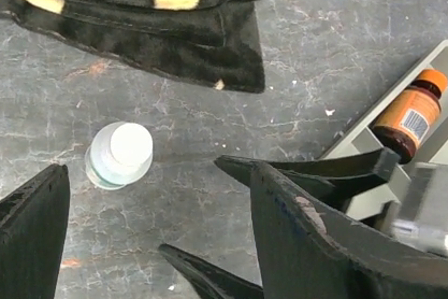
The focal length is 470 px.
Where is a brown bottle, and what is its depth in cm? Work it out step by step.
Pixel: (408, 117)
Opposite edges: (398, 95), (430, 127)
Size in the image = √((430 - 398)² + (127 - 95)²) = 45 px
Actual size ≈ 4.1 cm
Depth = focal length × actual size / size in the image = 470 × 4.1 / 45 = 42.8 cm
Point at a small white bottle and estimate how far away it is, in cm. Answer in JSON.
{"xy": [120, 153], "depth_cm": 30.5}
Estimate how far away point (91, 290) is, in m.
0.375
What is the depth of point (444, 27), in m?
0.517
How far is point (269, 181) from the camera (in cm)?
12.5
